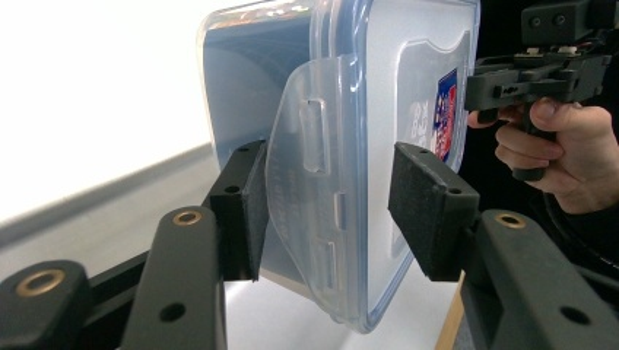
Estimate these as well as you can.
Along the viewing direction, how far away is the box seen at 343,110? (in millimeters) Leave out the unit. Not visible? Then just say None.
98
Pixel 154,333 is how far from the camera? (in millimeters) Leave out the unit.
47
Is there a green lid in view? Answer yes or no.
no
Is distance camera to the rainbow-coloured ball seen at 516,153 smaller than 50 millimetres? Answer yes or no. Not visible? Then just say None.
None
